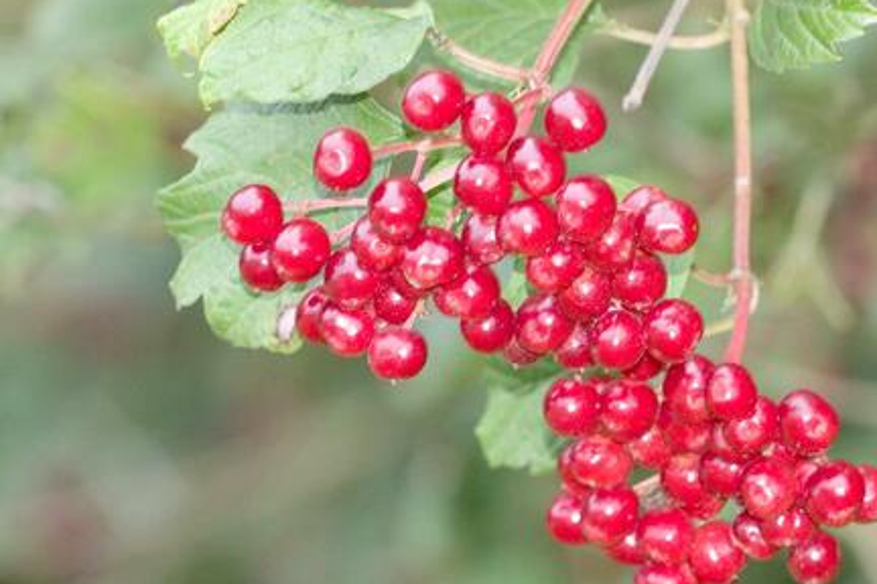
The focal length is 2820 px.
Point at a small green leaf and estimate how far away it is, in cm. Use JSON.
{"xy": [291, 41], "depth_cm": 40.0}
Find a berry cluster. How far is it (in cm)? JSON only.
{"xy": [581, 331], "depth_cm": 39.8}
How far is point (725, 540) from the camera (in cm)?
40.6
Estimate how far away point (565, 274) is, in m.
0.385
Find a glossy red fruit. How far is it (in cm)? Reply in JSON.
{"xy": [808, 422], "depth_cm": 40.2}
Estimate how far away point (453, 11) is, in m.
0.455
